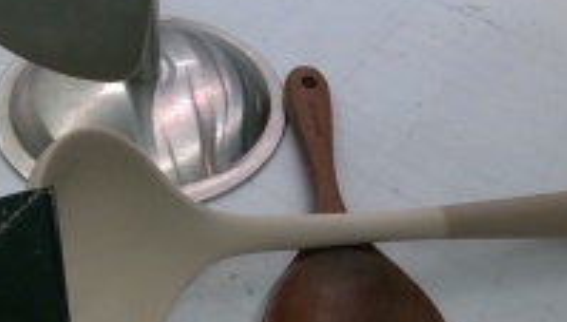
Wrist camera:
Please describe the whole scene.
On a white, slightly marked surface, a cream utensil with a wide head and a tan handle end rests across a brown wooden utensil that has a hole in its handle. A round, shiny metal object with a rim sits behind the cream head, and a grey metallic shape reaches in from the top left. A dark green shape shows at the left edge.
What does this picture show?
A cream-colored utensil lies across a brown wooden one on a white surface, next to a round, shiny metal object.
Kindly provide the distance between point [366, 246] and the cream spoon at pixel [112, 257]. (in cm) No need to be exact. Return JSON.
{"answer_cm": 10}
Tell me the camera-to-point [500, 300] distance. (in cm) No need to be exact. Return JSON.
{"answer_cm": 27}
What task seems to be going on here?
It looks like a gripper may be about to pick up or sort kitchen utensils, though the exact task isn't clear.
